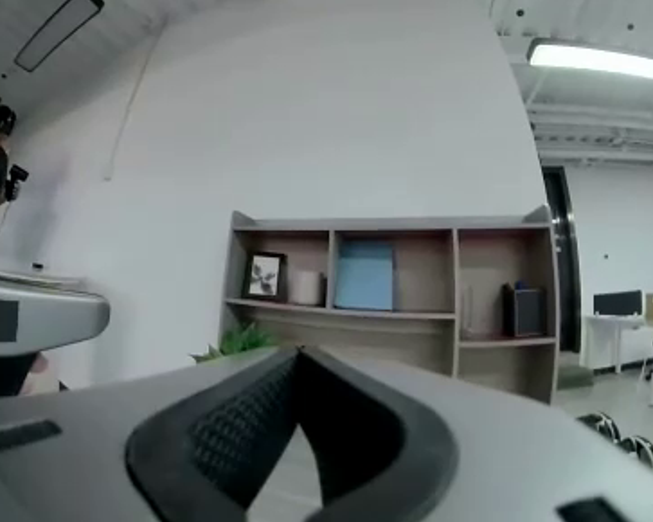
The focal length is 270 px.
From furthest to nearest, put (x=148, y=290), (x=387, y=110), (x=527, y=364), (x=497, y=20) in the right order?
1. (x=497, y=20)
2. (x=148, y=290)
3. (x=387, y=110)
4. (x=527, y=364)

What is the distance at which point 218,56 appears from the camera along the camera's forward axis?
3.592ft

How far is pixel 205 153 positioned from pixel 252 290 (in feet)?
2.124

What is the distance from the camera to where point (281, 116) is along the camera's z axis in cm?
94.5

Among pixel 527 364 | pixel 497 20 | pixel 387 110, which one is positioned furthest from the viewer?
pixel 497 20

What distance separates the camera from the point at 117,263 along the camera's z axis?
107.6cm

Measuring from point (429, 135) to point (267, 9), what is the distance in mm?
1180

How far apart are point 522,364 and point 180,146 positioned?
1513 millimetres

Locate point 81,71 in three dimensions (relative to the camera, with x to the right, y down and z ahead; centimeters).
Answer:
(-237.8, -177.4, 160.6)

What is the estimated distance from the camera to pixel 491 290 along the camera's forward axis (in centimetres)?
71.6

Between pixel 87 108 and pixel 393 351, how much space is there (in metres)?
2.558

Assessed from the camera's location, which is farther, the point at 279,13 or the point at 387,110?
the point at 279,13

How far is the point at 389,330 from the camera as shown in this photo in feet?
2.500

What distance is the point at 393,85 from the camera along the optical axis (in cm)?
85.0

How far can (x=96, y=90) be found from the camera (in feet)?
4.695

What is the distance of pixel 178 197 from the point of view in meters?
1.024

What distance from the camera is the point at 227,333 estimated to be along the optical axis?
75.7 cm

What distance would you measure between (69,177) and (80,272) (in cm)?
78.5

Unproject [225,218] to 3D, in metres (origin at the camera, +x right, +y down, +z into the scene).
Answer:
(-0.374, -0.152, 0.952)

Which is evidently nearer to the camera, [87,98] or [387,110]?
[387,110]

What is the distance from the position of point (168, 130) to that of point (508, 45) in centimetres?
234.9

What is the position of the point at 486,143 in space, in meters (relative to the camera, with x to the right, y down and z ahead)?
(0.522, -0.358, 0.758)

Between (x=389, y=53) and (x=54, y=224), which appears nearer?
(x=389, y=53)
